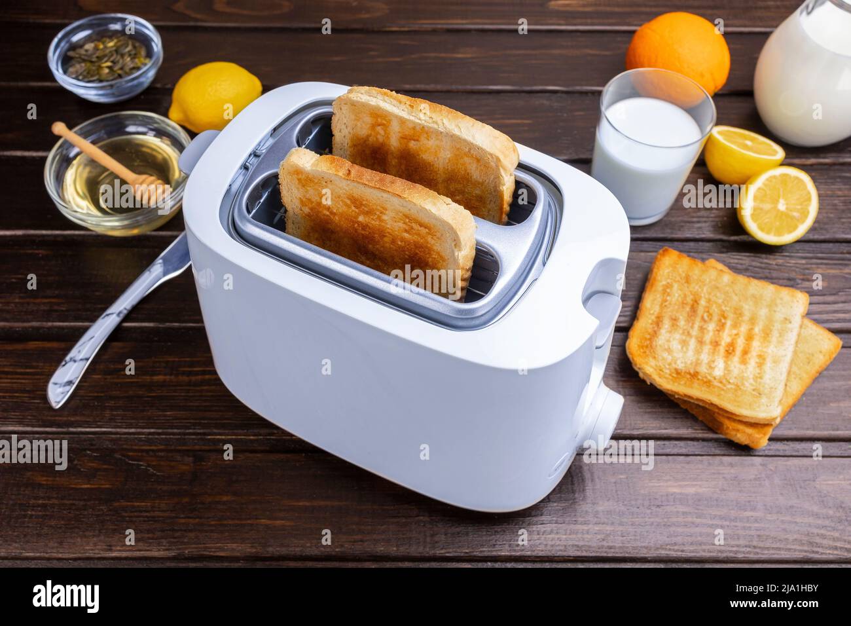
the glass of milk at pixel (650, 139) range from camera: 82.4cm.
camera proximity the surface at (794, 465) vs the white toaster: The white toaster.
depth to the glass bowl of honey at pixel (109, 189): 84.3cm.
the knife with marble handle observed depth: 78.4cm.
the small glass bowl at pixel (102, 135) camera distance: 86.7cm.
